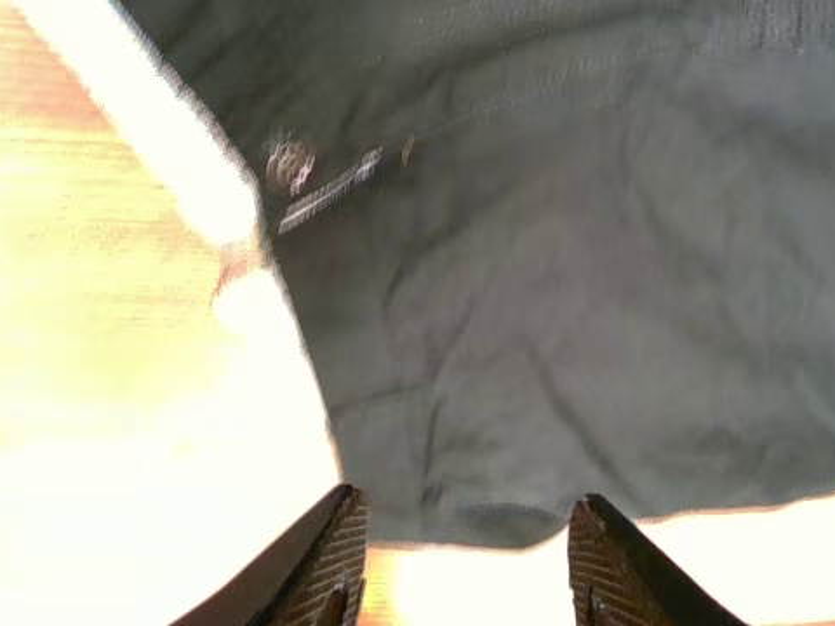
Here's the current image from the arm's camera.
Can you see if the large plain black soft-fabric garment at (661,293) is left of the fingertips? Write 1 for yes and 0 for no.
0
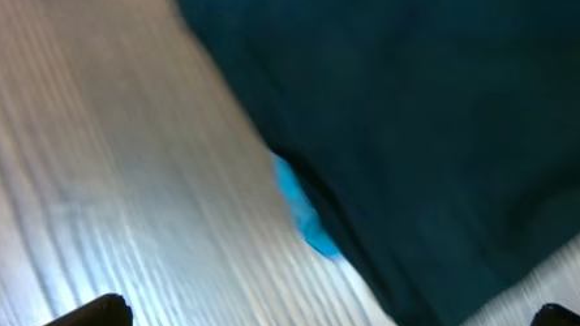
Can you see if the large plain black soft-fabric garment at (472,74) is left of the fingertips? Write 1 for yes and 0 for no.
0
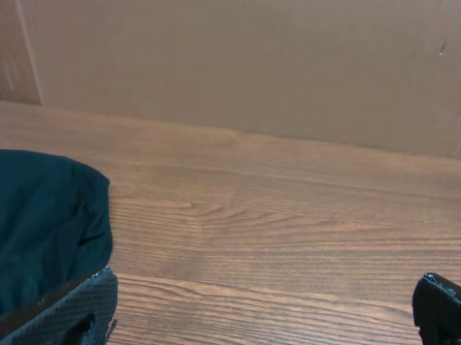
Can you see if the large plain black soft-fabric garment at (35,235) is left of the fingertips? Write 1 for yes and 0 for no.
1
